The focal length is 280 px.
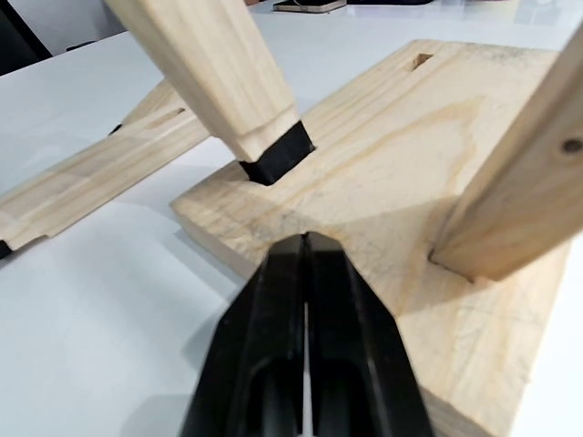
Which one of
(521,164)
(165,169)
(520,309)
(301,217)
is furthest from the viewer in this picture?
(165,169)

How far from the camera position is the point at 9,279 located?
15.9 centimetres

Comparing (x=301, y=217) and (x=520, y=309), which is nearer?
(x=520, y=309)

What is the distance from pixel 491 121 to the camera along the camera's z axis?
0.467 feet

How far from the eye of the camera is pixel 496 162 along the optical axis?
6.7 centimetres

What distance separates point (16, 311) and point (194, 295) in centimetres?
9.7

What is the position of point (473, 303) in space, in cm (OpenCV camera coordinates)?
(5.3, 2.2, 8.4)

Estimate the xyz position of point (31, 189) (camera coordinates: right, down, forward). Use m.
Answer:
(-0.180, -0.028, 0.187)

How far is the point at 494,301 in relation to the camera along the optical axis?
0.08 metres

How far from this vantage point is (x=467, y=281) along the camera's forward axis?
0.290 ft

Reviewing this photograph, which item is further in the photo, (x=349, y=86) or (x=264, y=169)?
(x=349, y=86)

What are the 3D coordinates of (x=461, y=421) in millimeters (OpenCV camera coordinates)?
(42, 48, 70)

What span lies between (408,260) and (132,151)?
21.1 centimetres

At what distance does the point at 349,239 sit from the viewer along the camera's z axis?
0.11 metres

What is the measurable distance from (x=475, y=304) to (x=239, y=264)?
89mm

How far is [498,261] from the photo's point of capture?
8.1 centimetres

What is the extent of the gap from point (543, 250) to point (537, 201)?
1.7 cm

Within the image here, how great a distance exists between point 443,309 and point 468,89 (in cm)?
15.0

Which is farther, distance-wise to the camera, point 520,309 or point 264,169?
point 264,169

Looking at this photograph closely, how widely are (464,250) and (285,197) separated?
2.98 inches

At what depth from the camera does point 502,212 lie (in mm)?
68

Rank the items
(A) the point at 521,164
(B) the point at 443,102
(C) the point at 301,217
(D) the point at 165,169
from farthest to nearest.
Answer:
1. (D) the point at 165,169
2. (B) the point at 443,102
3. (C) the point at 301,217
4. (A) the point at 521,164

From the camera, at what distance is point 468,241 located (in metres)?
0.08
